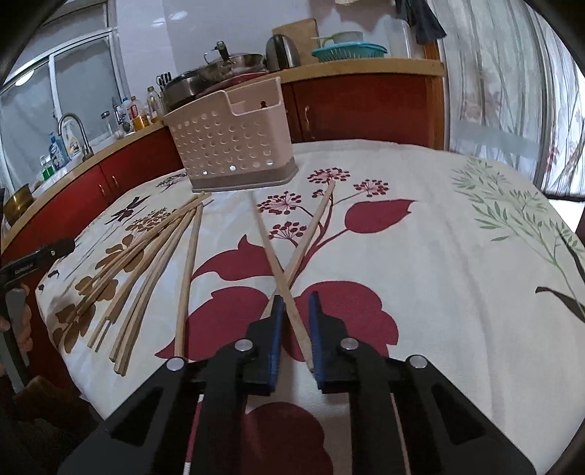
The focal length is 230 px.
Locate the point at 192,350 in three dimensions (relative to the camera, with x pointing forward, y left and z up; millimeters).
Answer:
(124, 66, -67)

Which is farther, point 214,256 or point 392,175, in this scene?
point 392,175

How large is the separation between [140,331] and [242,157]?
240 millimetres

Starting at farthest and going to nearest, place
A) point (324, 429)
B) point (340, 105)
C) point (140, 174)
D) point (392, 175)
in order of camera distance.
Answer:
point (140, 174) > point (340, 105) > point (392, 175) > point (324, 429)

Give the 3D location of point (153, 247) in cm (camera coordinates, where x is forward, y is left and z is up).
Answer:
(22.9, 16.9, -0.2)

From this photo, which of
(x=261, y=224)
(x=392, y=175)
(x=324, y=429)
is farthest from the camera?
(x=392, y=175)

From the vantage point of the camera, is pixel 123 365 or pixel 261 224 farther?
pixel 261 224

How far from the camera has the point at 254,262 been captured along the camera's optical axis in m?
0.180

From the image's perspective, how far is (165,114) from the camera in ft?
3.010

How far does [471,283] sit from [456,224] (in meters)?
0.072

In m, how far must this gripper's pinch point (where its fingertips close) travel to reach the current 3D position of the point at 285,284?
0.026

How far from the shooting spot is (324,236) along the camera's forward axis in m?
0.189

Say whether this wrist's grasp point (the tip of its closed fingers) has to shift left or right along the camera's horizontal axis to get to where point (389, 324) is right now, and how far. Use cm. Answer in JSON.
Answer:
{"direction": "right", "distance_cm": 5.3}

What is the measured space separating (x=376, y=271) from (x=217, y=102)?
0.857ft

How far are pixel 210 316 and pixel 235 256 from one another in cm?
6.2

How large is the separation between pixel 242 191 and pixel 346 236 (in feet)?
0.590

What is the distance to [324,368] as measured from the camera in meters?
0.071

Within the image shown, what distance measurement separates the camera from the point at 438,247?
0.151 m

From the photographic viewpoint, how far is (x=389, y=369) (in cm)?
6.6

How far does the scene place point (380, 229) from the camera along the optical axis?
182 millimetres

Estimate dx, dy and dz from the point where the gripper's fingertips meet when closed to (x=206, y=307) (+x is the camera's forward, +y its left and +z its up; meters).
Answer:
(0.020, 0.065, -0.008)

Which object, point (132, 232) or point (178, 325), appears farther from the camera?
point (132, 232)

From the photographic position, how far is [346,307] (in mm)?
131

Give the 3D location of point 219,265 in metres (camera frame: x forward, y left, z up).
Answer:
(0.185, 0.064, -0.016)

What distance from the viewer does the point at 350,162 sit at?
314mm

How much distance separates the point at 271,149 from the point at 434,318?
0.252 m

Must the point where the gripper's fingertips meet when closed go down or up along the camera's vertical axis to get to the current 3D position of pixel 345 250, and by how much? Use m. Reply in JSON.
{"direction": "up", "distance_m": 0.034}
